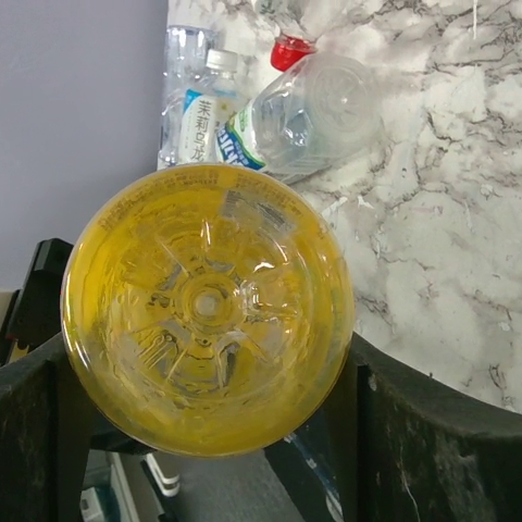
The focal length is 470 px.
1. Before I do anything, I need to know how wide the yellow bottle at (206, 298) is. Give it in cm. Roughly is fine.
6 cm
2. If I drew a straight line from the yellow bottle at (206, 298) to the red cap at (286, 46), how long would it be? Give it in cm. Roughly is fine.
29 cm
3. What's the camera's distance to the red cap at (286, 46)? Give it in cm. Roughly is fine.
34 cm
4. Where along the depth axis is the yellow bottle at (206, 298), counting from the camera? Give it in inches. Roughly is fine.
4 in
